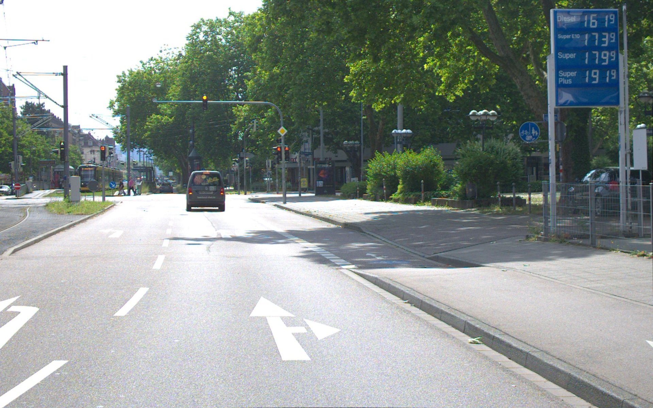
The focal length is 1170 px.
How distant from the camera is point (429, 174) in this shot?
172 ft

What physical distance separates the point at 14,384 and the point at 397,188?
160 feet

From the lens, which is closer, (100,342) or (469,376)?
(469,376)

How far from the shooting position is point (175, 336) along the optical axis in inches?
430

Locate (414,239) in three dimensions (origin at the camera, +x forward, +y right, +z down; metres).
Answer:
(26.59, 2.05, 0.89)

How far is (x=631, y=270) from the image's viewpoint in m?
15.3

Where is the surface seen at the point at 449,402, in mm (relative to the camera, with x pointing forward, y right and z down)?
(7919, 851, 1369)

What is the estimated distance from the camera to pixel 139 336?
36.0 feet

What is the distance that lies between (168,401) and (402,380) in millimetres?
1872

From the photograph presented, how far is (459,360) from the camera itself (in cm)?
955

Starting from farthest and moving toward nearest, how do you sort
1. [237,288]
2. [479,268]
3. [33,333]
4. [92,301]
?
1. [479,268]
2. [237,288]
3. [92,301]
4. [33,333]

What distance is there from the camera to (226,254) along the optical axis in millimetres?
21641

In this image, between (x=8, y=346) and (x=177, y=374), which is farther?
(x=8, y=346)

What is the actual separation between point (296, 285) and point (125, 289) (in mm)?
2350

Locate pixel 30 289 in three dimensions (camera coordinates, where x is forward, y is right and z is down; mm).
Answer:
(15098, -3803, 1147)

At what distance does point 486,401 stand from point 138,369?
2.71 meters

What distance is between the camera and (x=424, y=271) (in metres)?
17.4

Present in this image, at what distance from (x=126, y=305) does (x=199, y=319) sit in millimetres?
1585

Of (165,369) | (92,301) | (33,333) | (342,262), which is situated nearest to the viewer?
(165,369)

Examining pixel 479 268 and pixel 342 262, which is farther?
pixel 342 262

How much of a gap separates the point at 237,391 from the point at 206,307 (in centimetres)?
515

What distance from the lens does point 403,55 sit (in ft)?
149

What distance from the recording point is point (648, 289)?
13.2 metres
